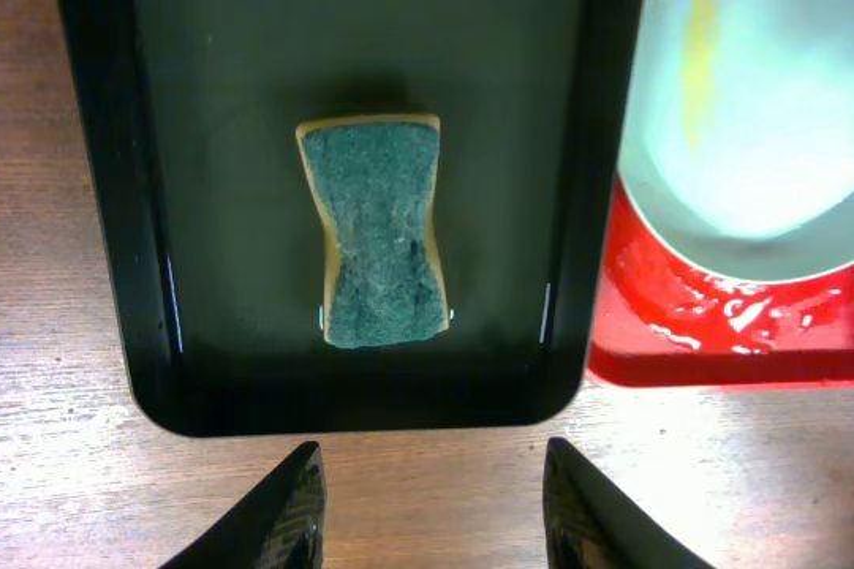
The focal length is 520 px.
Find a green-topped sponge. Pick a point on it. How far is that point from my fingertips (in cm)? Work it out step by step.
Where the fingertips would meet: pixel (433, 467), depth ~ 9.5 cm
Green-topped sponge: pixel (381, 233), depth ~ 20.5 cm
Forward = object depth - fingertip depth = 20.5 - 9.5 = 11.0 cm
Right of the fingertips ~ -2.2 cm
Down from the fingertips ~ -5.5 cm
Total distance = sqrt(forward**2 + right**2 + down**2) = sqrt(11.0**2 + (-2.2)**2 + (-5.5)**2) = 12.5 cm
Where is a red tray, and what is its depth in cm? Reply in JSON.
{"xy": [753, 342], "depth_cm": 28.0}
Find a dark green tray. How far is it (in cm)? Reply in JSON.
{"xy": [119, 316], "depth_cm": 18.9}
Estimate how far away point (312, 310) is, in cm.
24.2
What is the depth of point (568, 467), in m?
0.080
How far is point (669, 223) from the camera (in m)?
0.241
